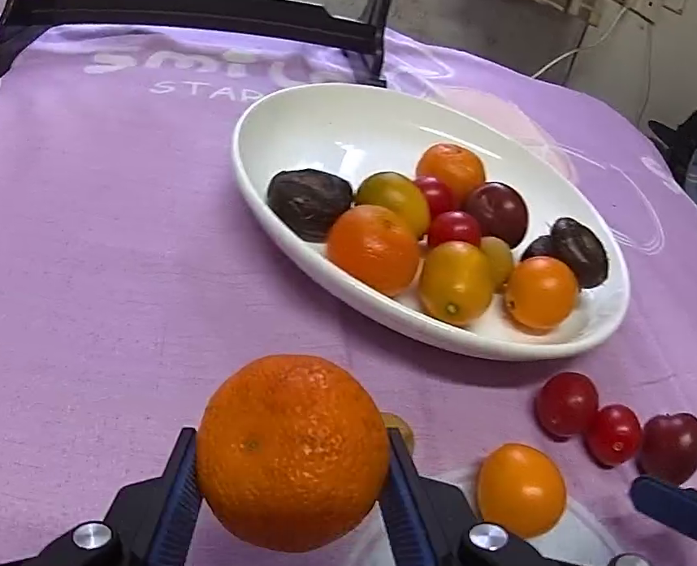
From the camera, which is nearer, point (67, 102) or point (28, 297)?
point (28, 297)

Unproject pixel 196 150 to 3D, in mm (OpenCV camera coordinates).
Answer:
(-93, -85, 296)

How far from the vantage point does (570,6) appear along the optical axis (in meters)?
0.857

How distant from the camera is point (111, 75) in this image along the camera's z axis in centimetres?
34.1

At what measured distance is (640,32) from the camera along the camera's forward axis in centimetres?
103.5

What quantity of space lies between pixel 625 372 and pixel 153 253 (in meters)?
0.278

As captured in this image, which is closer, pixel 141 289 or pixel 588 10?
pixel 141 289

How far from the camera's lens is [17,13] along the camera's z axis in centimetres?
33.6

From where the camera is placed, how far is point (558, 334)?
254 millimetres

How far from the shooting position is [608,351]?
28.0 cm

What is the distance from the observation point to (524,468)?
173 millimetres

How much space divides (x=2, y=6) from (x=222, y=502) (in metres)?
0.625

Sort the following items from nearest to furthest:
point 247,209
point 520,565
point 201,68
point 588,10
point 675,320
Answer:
1. point 520,565
2. point 247,209
3. point 675,320
4. point 201,68
5. point 588,10

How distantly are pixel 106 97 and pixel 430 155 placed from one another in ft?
0.762

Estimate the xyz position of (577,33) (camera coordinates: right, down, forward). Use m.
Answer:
(0.582, -0.619, 1.036)

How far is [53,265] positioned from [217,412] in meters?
0.154

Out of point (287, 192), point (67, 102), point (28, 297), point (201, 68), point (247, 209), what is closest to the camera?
point (28, 297)

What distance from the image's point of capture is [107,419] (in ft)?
0.540

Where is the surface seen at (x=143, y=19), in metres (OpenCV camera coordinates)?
(-0.183, -0.252, 0.395)

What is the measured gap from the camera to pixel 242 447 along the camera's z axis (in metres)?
0.094

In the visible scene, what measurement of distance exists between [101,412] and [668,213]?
534 millimetres

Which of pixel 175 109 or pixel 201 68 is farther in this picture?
pixel 201 68

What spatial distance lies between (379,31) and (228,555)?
0.428 meters
